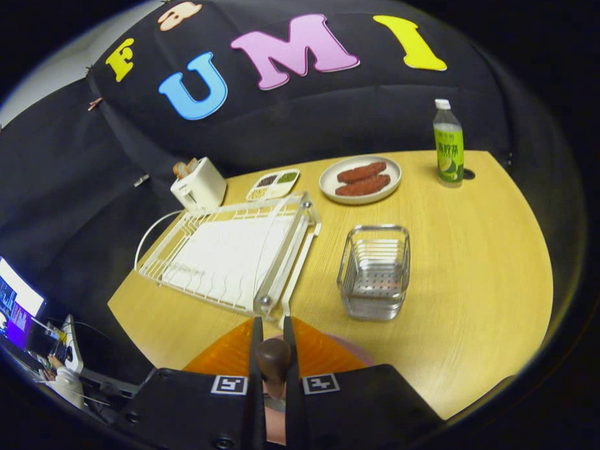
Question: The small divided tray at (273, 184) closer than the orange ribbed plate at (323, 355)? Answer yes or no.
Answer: No.

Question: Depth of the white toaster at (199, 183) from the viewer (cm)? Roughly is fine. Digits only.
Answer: 59

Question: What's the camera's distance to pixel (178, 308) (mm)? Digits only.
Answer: 402

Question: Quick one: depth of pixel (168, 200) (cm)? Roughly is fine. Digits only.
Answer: 103

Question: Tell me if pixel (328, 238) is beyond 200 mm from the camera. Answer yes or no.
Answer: Yes.

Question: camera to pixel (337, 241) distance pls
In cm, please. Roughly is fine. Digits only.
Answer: 39

